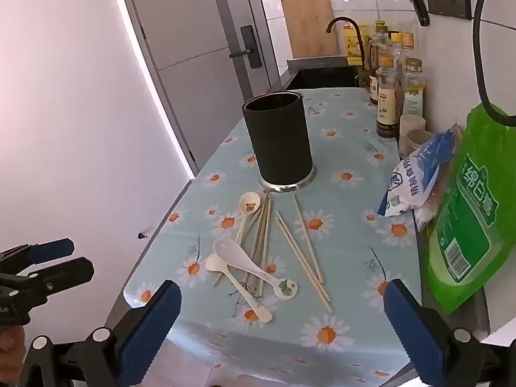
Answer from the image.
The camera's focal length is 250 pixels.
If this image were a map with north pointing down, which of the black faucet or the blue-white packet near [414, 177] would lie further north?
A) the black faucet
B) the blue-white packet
B)

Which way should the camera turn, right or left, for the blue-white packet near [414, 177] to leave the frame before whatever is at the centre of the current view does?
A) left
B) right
A)

